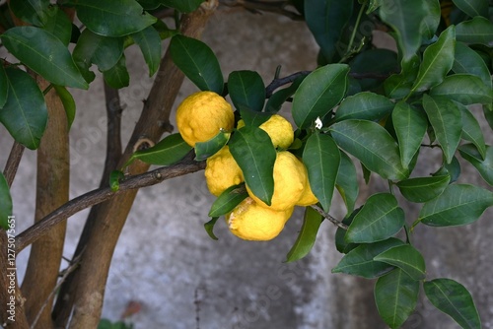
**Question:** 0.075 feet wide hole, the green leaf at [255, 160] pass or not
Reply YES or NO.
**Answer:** NO.

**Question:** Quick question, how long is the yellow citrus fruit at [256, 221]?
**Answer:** 0.2 feet.

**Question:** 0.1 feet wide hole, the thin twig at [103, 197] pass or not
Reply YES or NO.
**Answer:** YES.

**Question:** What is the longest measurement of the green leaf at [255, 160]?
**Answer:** 0.3 feet.

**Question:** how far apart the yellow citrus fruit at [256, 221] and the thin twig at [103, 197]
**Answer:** 0.7 feet.

